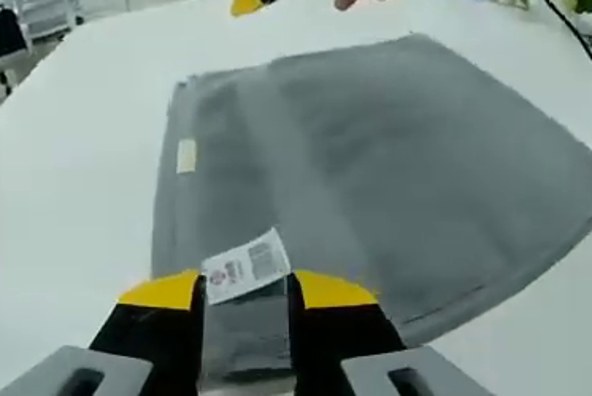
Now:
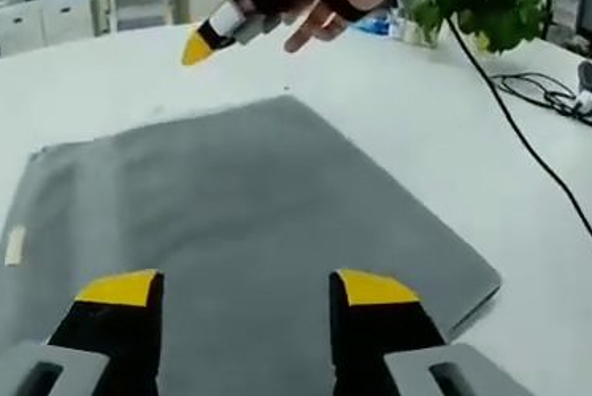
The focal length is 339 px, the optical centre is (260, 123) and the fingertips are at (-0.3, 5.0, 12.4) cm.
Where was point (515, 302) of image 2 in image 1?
out of view
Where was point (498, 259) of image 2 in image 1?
out of view
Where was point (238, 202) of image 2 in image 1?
[399, 115]
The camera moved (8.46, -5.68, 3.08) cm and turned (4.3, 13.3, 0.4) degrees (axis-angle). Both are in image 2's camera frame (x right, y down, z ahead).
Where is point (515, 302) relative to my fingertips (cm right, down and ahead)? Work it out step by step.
Match in image 1: out of view, so can't triangulate
Depth by eye ≈ 17.4 cm
Right of the camera ≈ 19.4 cm
Down from the camera ≈ 13.7 cm
From the fingertips = (right, down, depth) - fingertips = (19.4, 13.7, 17.4) - (-0.3, 5.0, 12.4) = (19.7, 8.7, 5.0) cm
Between the fingers? no
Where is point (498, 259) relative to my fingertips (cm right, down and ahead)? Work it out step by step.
Match in image 1: out of view, so can't triangulate
Depth by eye ≈ 21.5 cm
Right of the camera ≈ 20.1 cm
Down from the camera ≈ 11.5 cm
From the fingertips = (right, down, depth) - fingertips = (20.1, 11.5, 21.5) - (-0.3, 5.0, 12.4) = (20.4, 6.5, 9.1) cm
Between the fingers? no
